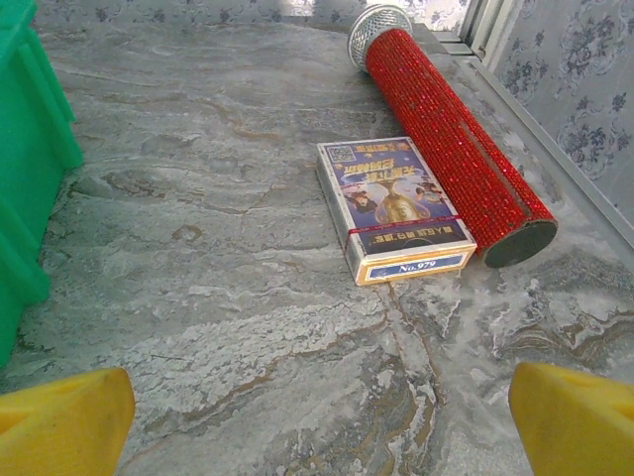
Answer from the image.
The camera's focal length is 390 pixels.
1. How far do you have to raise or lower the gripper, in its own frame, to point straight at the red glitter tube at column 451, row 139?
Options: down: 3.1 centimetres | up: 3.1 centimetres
up: 3.1 centimetres
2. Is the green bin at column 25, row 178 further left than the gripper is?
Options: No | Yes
Yes
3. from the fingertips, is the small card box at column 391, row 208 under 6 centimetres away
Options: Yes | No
No
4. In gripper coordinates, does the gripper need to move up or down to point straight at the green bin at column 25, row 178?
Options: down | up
up
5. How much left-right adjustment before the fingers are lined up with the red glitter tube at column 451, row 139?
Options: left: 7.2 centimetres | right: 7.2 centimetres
right: 7.2 centimetres
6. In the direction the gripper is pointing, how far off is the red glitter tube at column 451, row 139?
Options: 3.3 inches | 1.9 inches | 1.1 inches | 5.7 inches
5.7 inches
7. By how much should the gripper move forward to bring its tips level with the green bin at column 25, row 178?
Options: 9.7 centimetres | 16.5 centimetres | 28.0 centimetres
9.7 centimetres
